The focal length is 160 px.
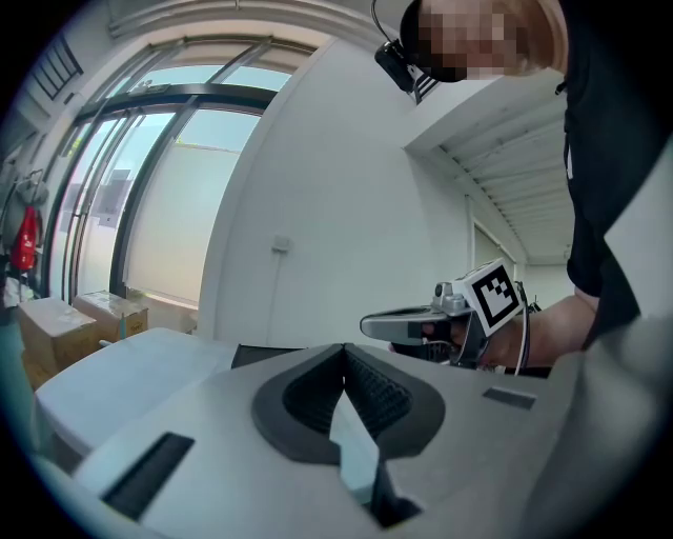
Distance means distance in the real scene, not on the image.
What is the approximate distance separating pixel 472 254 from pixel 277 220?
7.272 feet

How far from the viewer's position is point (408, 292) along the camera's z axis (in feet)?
3.94

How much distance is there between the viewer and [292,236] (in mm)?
869

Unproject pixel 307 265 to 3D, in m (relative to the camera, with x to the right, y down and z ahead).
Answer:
(-0.177, -0.013, 0.896)

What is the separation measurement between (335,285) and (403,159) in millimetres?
1331

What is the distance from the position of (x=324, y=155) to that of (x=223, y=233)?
2.685 feet

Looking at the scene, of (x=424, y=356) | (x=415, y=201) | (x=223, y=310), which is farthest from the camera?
(x=415, y=201)

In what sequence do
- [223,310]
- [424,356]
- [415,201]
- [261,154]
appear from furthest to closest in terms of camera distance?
[415,201] → [261,154] → [223,310] → [424,356]

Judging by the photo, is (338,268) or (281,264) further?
(338,268)

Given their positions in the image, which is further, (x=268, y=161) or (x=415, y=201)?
(x=415, y=201)

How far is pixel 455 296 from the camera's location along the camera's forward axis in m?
0.17

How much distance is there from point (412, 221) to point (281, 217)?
104.4 centimetres

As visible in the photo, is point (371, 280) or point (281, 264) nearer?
point (281, 264)

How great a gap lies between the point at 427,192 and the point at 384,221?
0.73 meters

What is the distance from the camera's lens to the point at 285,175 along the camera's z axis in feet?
2.81

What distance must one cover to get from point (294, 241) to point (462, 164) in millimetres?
2332

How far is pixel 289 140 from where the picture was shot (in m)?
0.86

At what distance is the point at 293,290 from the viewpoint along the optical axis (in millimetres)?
862

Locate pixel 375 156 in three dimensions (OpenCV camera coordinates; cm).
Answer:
(30.9, -92.5, 113.5)

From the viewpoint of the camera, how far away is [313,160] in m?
0.93

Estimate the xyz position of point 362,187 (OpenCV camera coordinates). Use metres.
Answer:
(0.171, -0.577, 1.062)

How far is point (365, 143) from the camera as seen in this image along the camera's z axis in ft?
3.61

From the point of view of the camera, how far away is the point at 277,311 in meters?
0.82
